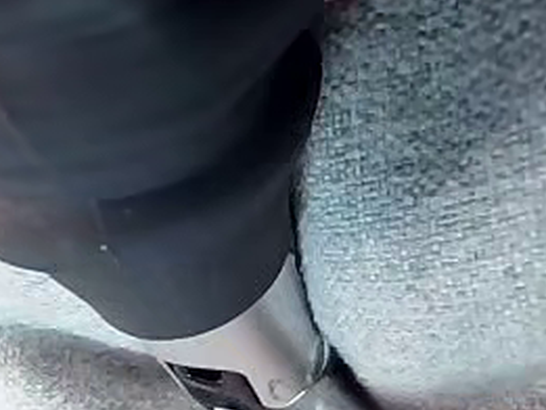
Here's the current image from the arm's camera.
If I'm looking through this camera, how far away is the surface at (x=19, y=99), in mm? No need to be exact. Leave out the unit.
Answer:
53
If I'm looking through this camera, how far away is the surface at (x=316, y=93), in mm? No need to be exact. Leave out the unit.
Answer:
69
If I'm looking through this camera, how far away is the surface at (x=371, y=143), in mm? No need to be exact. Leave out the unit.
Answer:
71
